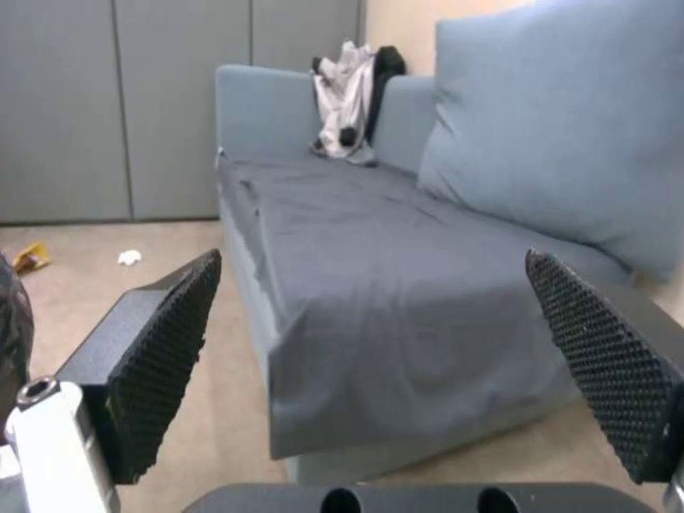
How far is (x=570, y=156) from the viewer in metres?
0.73

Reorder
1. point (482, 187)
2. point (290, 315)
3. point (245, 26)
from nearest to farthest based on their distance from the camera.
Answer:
1. point (290, 315)
2. point (482, 187)
3. point (245, 26)

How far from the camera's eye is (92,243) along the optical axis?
4.524 ft

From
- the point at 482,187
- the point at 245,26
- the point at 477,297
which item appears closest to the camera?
the point at 477,297

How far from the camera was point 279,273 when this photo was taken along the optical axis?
0.47 metres

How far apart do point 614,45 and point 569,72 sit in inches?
3.06

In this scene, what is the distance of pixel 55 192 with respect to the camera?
1.48 metres

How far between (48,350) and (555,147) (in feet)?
3.89

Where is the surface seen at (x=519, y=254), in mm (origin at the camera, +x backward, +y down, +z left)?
(-653, -1, -330)

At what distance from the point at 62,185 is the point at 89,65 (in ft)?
1.32

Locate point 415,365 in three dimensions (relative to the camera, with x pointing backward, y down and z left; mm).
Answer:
(-505, 120, -104)

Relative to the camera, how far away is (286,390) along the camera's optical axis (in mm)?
438

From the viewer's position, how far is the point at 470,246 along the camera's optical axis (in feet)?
2.18

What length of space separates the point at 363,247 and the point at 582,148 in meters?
0.49

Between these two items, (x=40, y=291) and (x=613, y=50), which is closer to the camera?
(x=613, y=50)

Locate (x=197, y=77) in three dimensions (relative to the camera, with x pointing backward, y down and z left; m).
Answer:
(-1.583, -0.610, 0.666)

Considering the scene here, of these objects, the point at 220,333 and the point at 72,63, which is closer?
the point at 220,333

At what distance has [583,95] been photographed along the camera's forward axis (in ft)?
2.32

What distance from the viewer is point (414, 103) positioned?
1.24 m

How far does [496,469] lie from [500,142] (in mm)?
555

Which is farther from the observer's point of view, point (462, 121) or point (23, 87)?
point (23, 87)

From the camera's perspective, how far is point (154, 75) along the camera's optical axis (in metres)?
1.51

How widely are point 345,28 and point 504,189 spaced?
1269 mm
